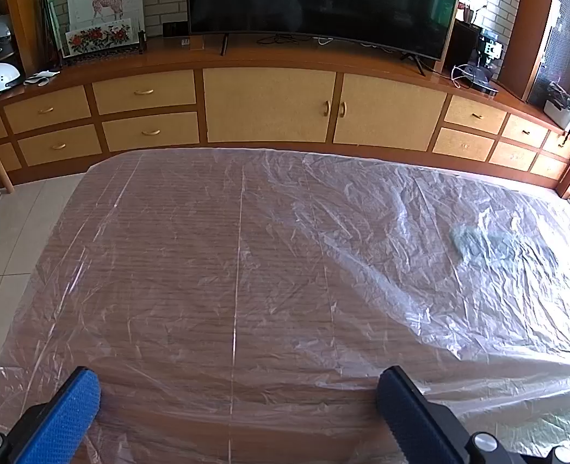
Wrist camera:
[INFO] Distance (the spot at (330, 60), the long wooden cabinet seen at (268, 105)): 0.34 meters
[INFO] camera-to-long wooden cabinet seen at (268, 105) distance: 1.35 meters
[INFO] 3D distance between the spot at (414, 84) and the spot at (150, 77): 1.12 meters
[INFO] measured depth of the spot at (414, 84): 1.34 meters
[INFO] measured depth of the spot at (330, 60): 1.28 meters
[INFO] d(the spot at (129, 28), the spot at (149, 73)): 0.32 meters
